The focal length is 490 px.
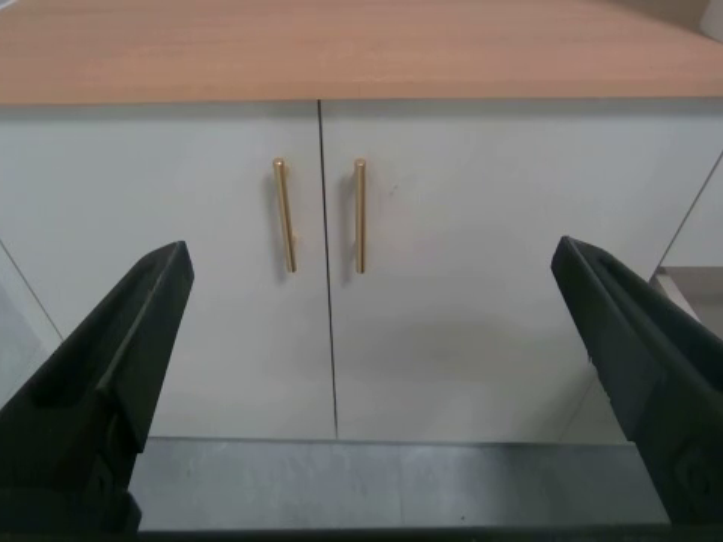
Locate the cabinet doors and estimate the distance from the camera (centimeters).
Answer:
(327,271), 60.1 centimeters

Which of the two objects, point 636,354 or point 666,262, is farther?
point 666,262

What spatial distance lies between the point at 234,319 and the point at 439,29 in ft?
1.419

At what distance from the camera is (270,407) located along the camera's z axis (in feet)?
2.666

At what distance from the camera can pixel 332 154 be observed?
1.594ft

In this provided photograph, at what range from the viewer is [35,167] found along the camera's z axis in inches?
18.81

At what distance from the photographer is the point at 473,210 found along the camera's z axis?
54.3 cm

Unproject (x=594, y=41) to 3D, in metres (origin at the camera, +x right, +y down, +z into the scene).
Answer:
(0.237, -0.234, 0.510)

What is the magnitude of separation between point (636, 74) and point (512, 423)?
2.045ft

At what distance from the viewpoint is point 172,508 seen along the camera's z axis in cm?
90.7

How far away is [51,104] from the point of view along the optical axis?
43.4cm

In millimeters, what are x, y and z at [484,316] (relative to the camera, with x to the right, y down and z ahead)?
(165, 63, 672)

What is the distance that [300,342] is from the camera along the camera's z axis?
2.282 ft

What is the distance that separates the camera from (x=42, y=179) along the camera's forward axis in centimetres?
48.8

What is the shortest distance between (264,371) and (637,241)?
529mm

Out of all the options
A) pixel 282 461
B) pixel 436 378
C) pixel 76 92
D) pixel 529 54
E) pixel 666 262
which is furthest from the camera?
pixel 282 461

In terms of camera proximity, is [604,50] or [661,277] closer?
[604,50]

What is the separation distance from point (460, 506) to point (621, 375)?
94.4 cm
